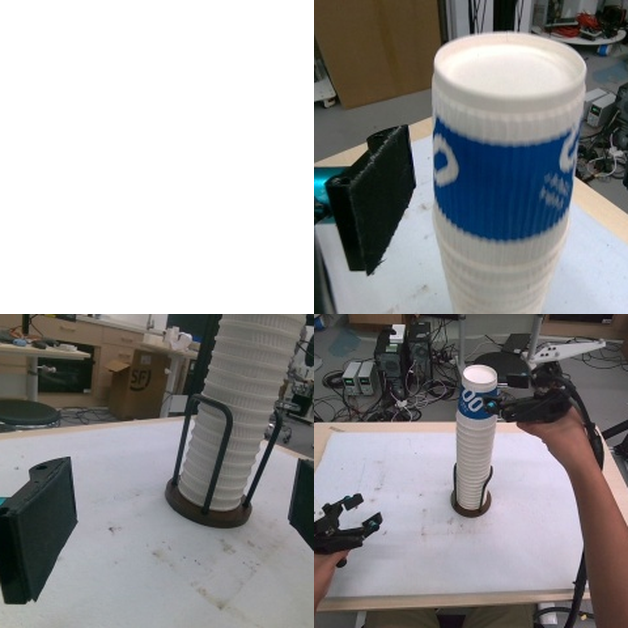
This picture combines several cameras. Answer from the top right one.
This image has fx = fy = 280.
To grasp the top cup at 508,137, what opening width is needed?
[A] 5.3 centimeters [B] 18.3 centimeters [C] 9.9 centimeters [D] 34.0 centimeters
A
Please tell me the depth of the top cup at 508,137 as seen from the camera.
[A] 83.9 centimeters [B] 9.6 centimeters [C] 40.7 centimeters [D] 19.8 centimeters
B
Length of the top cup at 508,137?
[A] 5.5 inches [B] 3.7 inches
B
